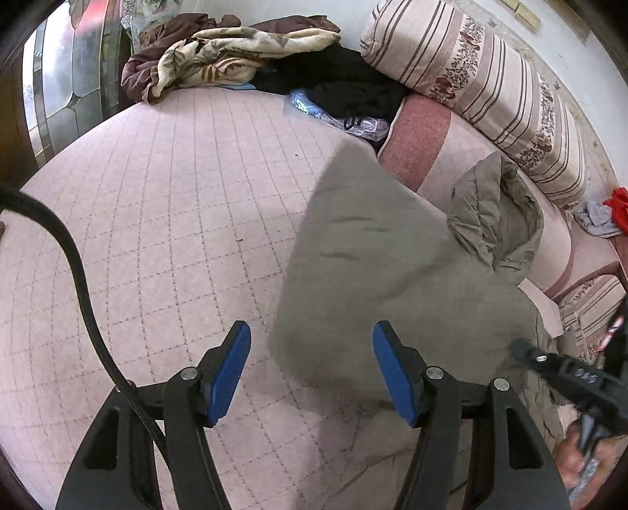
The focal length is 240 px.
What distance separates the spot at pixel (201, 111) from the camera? The camera is 14.2 inches from the spot at pixel (201, 111).
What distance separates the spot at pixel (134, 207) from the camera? The camera is 8.7 inches from the spot at pixel (134, 207).
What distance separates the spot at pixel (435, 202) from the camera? The camera is 19.8 inches from the spot at pixel (435, 202).
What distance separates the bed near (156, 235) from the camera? The camera is 8.4 inches from the bed near (156, 235).
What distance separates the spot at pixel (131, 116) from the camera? The camera is 12.0 inches from the spot at pixel (131, 116).
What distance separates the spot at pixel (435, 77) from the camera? The camera is 14.6 inches from the spot at pixel (435, 77).
